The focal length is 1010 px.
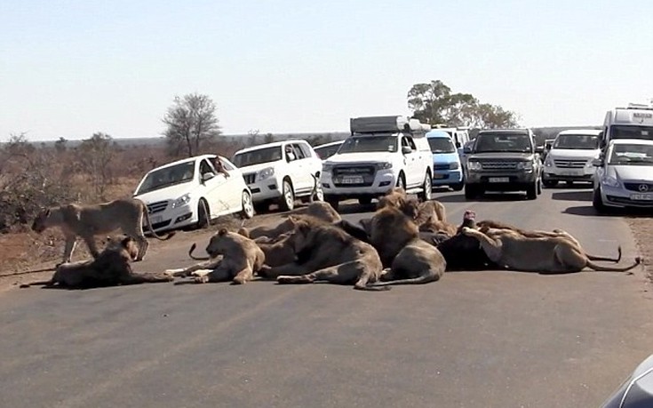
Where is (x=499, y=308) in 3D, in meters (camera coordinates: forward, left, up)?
(10.63, -1.83, -1.10)

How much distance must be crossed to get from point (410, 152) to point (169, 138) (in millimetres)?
41895

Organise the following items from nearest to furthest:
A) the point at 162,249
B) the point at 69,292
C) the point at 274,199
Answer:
the point at 69,292 < the point at 162,249 < the point at 274,199

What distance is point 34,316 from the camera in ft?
35.3

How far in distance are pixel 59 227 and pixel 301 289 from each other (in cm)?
549

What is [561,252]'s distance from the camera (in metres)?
13.3

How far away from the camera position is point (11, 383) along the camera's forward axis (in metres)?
7.68

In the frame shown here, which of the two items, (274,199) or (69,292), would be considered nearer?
(69,292)

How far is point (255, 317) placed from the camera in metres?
10.2

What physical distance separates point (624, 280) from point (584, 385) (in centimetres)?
559

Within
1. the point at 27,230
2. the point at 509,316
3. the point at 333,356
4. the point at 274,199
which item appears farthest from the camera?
the point at 274,199

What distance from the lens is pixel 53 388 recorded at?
7.48 m

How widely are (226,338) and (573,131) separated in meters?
30.1

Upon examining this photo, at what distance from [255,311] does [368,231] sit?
340cm

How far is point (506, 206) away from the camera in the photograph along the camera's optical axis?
25.9 meters

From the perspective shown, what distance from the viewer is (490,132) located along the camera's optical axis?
3119 centimetres

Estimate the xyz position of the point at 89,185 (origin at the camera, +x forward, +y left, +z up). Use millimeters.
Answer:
(36406, 8589, 676)

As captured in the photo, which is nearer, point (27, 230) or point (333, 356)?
point (333, 356)

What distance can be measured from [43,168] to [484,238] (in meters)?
14.8

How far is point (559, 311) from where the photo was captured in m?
10.4

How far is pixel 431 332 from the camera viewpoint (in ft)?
30.7

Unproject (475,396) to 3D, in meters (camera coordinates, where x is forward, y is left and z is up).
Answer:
(7.06, -1.05, -1.35)
